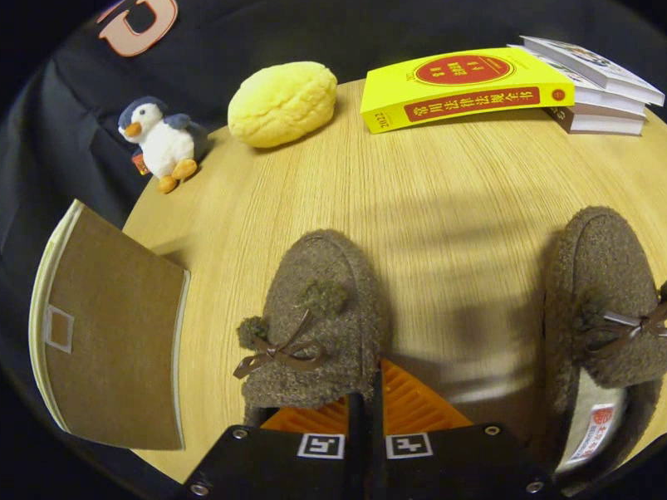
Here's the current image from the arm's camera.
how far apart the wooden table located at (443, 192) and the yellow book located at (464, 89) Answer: The wooden table located at (443, 192) and the yellow book located at (464, 89) are 144 mm apart.
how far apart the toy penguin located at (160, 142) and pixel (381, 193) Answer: The toy penguin located at (160, 142) and pixel (381, 193) are 436 mm apart.
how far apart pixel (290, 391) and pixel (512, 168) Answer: Pixel (290, 391) and pixel (512, 168) are 268 mm apart.
